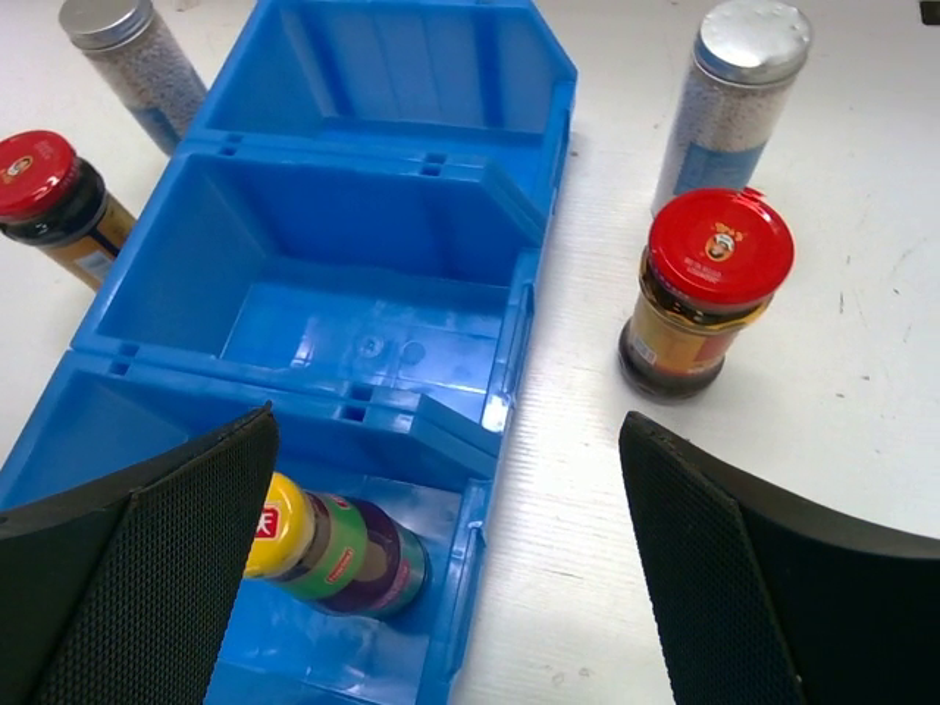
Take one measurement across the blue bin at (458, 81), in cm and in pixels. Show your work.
Physical span: about 24.2 cm
Edges: (237, 43), (568, 115)
Span in pixels = sqrt((568 - 237)^2 + (115 - 43)^2) = 339 px
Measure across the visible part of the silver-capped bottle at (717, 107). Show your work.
Physical span: about 5.5 cm
Edges: (681, 98), (775, 123)
Span in pixels = sqrt((775 - 681)^2 + (123 - 98)^2) = 97 px
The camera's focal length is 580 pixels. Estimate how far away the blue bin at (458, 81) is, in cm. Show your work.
Depth = focal length * physical span / span in pixels = 580 * 24.2 / 339 = 41.4 cm
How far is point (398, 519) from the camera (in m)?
0.362
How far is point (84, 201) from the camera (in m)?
0.355
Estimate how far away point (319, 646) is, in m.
0.337
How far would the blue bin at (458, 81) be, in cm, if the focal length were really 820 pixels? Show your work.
Depth = focal length * physical span / span in pixels = 820 * 24.2 / 339 = 58.5 cm
